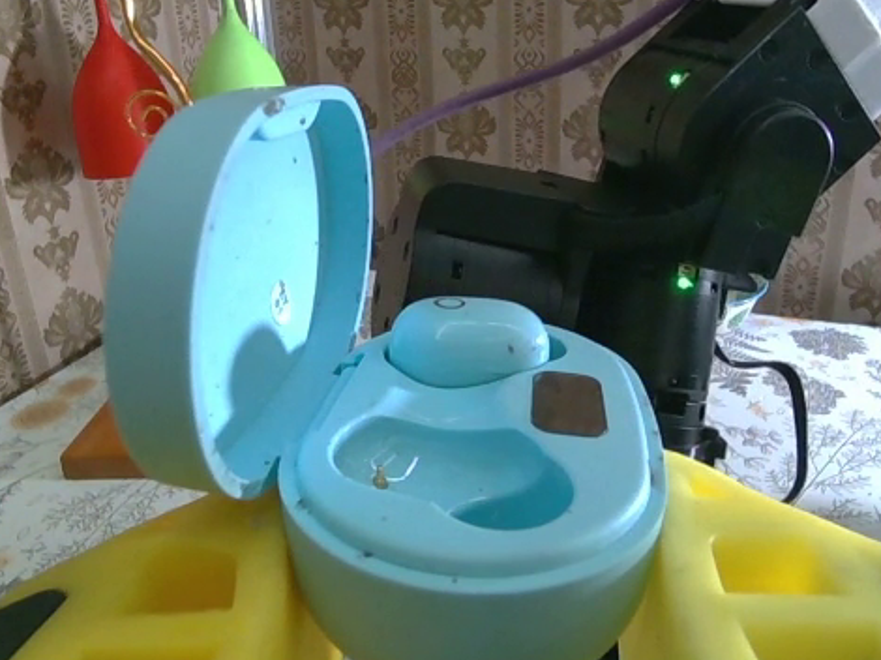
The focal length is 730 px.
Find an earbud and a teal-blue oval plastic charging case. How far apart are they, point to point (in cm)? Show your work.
Earbud: pixel (448, 342), depth ≈ 9.1 cm
Teal-blue oval plastic charging case: pixel (432, 539), depth ≈ 6.2 cm
Difference across the image ≈ 1.3 cm
Depth difference = 9.1 - 6.2 = 2.9 cm
Distance = sqrt(difference across the image^2 + depth difference^2) = sqrt(1.3^2 + 2.9^2) = 3.2 cm
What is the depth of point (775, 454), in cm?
49.5
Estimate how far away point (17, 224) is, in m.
0.603
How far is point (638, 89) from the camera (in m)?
0.259
